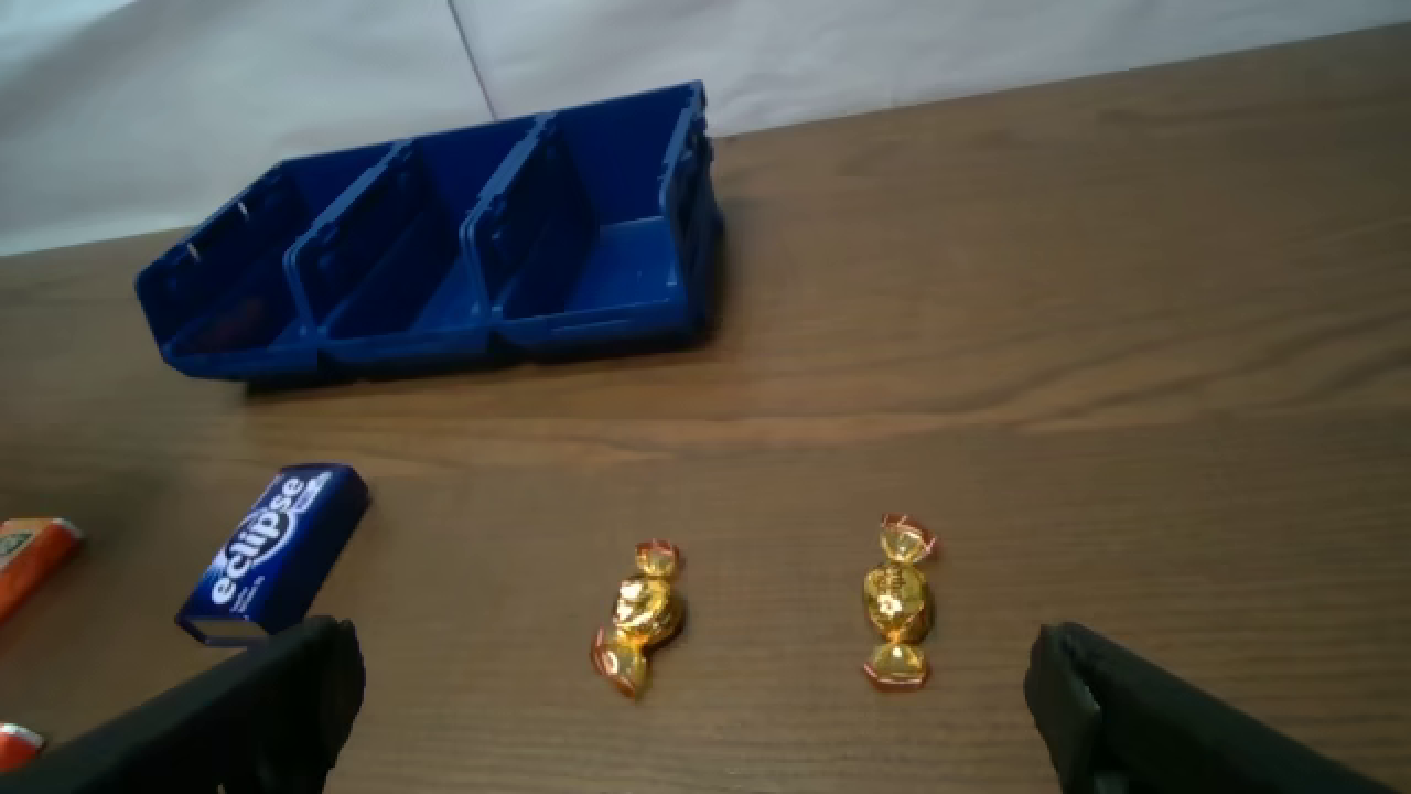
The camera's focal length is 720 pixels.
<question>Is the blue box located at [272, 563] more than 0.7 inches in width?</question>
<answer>yes</answer>
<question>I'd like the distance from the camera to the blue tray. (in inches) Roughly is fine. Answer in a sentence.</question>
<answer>From the look of it, the blue tray is 15 inches from the camera.</answer>
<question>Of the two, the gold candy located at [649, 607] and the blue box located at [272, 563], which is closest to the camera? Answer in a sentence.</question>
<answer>Looking at the gold candy located at [649, 607] and the blue box located at [272, 563], what sits nearer the lens is the gold candy.</answer>
